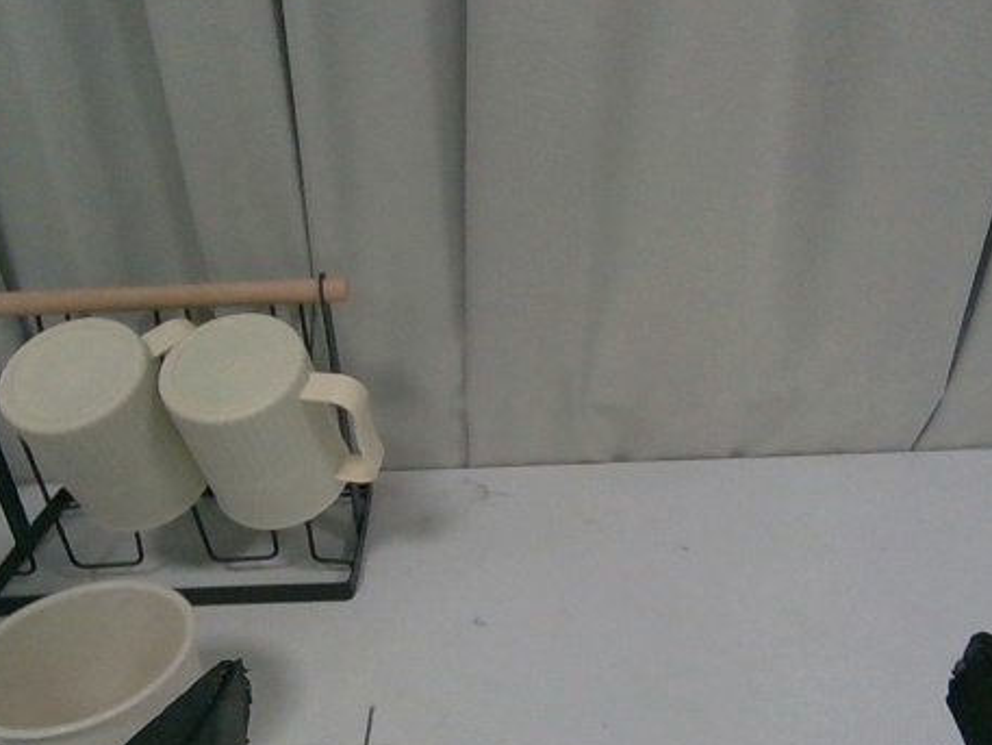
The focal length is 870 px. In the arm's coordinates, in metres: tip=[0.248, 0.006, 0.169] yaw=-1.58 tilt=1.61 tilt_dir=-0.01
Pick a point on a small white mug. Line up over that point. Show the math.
Small white mug: at (64, 683)
Where the gripper would land: below the image
Gap right in the image ≈ -0.215 m
Gap up in the image ≈ 0.225 m
Image right, in the arm's axes = (cos(yaw), sin(yaw)) = (cos(-1.58), sin(-1.58)) = (-0.009, -1.000)
Image up, in the arm's axes = (-sin(yaw), cos(yaw)) = (1.000, -0.009)
Move = gap right * image right + gap up * image up = -0.215 * (-0.009, -1.000) + 0.225 * (1.000, -0.009) = (0.227, 0.213) m
Goal = tip + move = (0.248, 0.006) + (0.227, 0.213) = (0.475, 0.219) m
Length of the move = sqrt(0.227^2 + 0.213^2) = 0.311 m
Lined up before the move (within 0.02 m)? 0.311 >= 0.02, so no
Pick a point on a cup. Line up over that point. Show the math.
Cup: at (250, 407)
Where the gripper would land: below the image
Gap right in the image ≈ -0.132 m
Gap up in the image ≈ 0.305 m
Image right, in the arm's axes = (cos(yaw), sin(yaw)) = (cos(-1.58), sin(-1.58)) = (-0.009, -1.000)
Image up, in the arm's axes = (-sin(yaw), cos(yaw)) = (1.000, -0.009)
Move = gap right * image right + gap up * image up = -0.132 * (-0.009, -1.000) + 0.305 * (1.000, -0.009) = (0.306, 0.129) m
Goal = tip + move = (0.248, 0.006) + (0.306, 0.129) = (0.554, 0.135) m
Length of the move = sqrt(0.306^2 + 0.129^2) = 0.332 m
Lined up before the move (within 0.02 m)? 0.332 >= 0.02, so no
